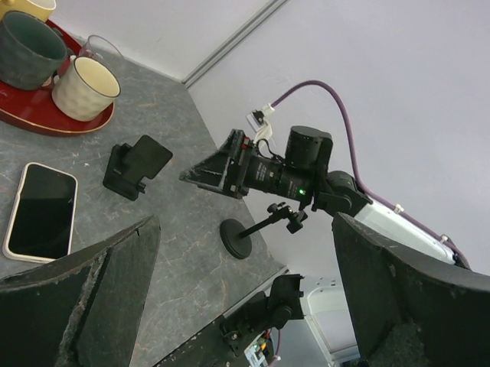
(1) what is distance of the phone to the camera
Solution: 40.0 cm
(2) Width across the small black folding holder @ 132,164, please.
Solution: 12.0 cm
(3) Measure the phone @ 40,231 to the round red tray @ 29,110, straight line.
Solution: 21.8 cm
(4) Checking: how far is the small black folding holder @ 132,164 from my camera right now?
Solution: 53.9 cm
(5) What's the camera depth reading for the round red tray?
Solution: 48.5 cm
